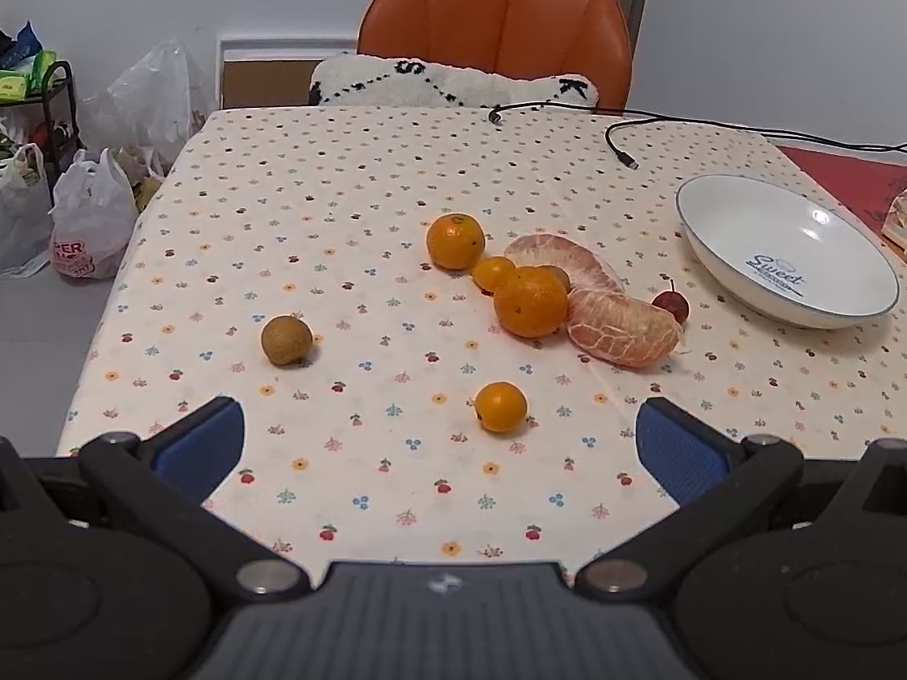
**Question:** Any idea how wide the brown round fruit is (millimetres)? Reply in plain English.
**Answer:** I'd put it at 30 millimeters.

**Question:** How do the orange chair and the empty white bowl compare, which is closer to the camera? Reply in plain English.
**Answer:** The closer one is the empty white bowl.

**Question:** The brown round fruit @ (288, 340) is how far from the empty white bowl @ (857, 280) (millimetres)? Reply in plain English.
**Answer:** Around 452 millimeters, point to point.

